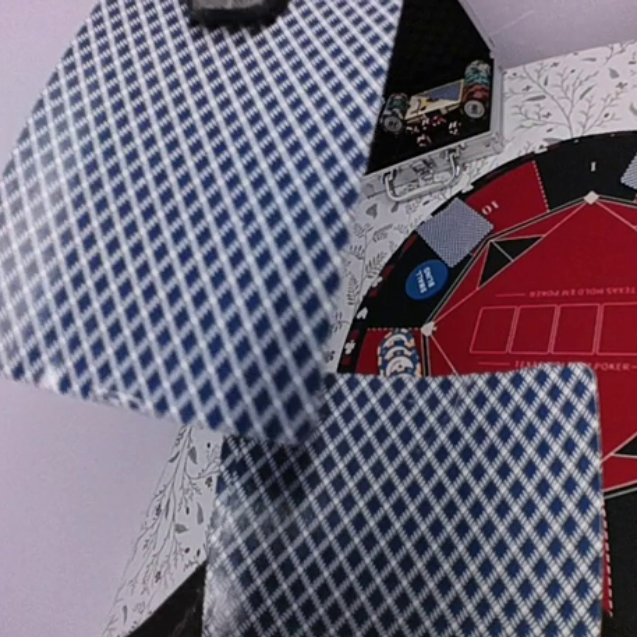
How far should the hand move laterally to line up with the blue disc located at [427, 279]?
right 4.7 centimeters
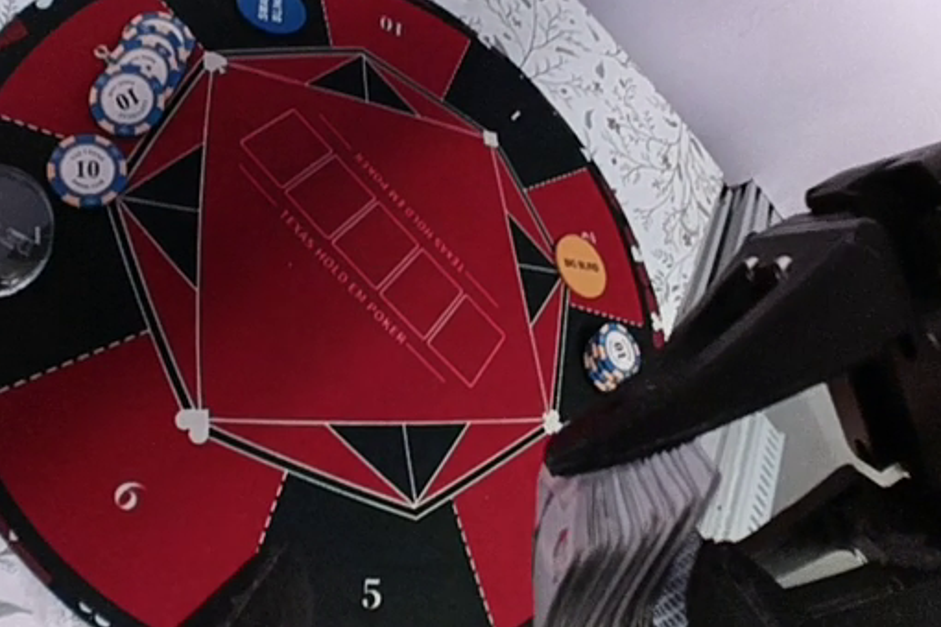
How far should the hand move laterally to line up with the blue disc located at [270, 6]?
left 14.8 centimeters
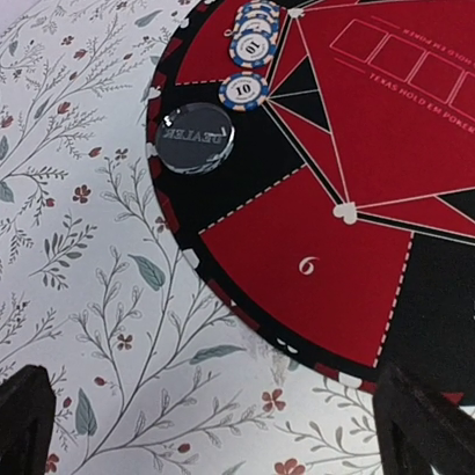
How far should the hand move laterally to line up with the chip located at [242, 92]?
right 2.3 centimeters
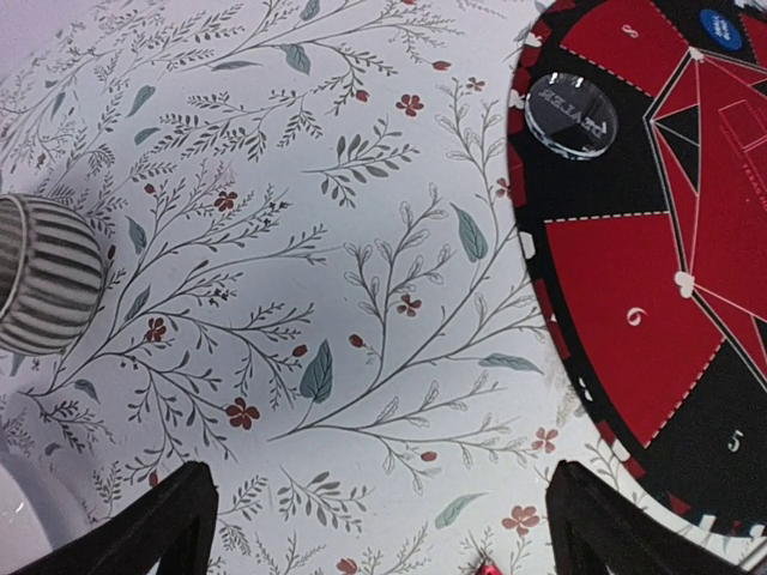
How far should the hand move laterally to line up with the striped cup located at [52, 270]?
left 18.0 centimeters
